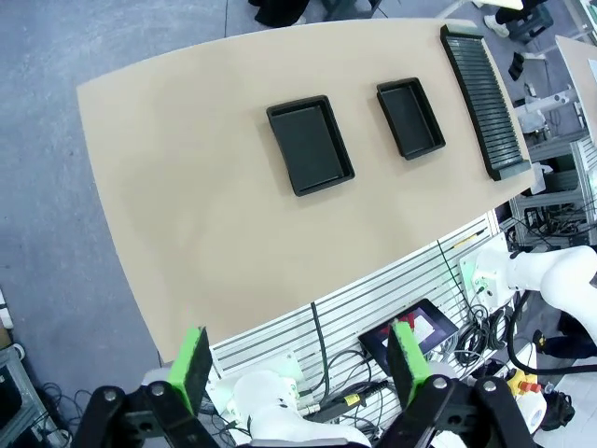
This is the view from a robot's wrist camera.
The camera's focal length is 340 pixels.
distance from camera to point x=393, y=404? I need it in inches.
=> 35.1
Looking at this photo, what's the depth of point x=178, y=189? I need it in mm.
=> 612
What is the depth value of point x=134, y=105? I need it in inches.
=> 23.1
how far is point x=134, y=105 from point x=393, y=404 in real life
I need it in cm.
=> 103.3
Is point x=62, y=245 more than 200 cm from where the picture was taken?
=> no
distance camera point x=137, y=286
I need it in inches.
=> 23.0
